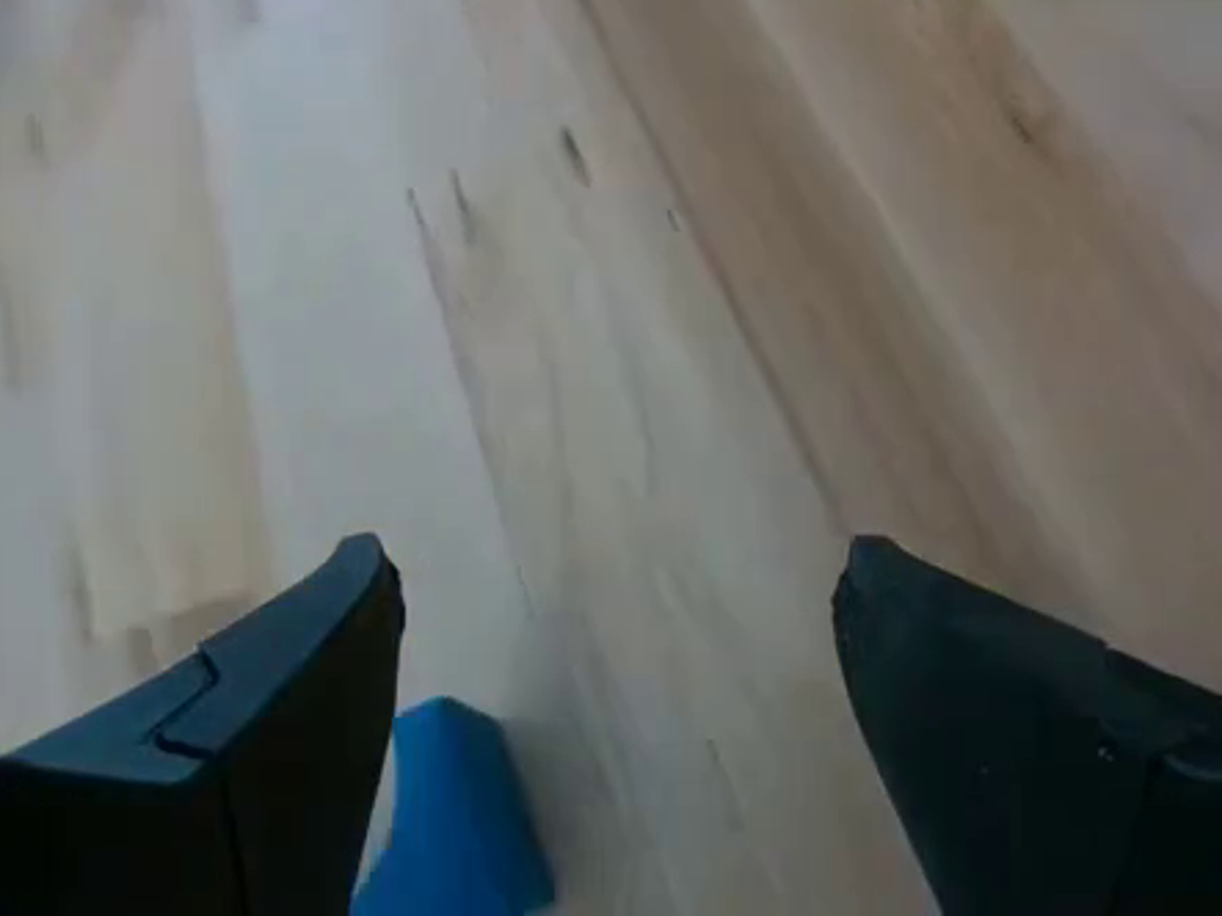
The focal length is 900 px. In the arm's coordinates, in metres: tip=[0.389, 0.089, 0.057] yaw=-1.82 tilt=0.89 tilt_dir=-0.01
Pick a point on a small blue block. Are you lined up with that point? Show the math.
Small blue block: at (464, 864)
Spot straight below the gripper: (670, 669)
Gap right in the picture ≈ -0.025 m
Gap up in the picture ≈ -0.030 m
Picture right, in the arm's axes = (cos(yaw), sin(yaw)) = (cos(-1.82), sin(-1.82)) = (-0.247, -0.969)
Picture up, in the arm's axes = (-sin(yaw), cos(yaw)) = (0.969, -0.247)
Move = gap right × picture right + gap up × picture up = -0.025 × (-0.247, -0.969) + (-0.030) × (0.969, -0.247) = (-0.023, 0.032) m
New position = tip + move = (0.389, 0.089) + (-0.023, 0.032) = (0.366, 0.121) m
Length of the move = √((-0.023)² + 0.032²) = 0.039 m
Lined up (within 0.02 m)? 0.039 ≥ 0.02, so no
